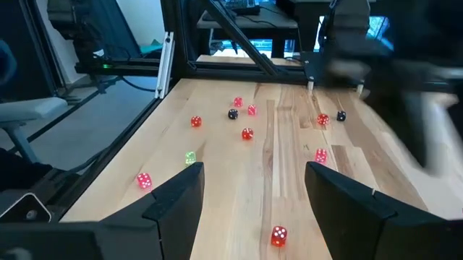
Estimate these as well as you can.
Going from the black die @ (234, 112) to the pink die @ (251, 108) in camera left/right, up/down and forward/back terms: 3.2 centimeters to the right, 0.8 centimeters up and 1.6 centimeters forward.
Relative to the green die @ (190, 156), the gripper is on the right.
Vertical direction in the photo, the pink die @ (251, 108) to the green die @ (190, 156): down.
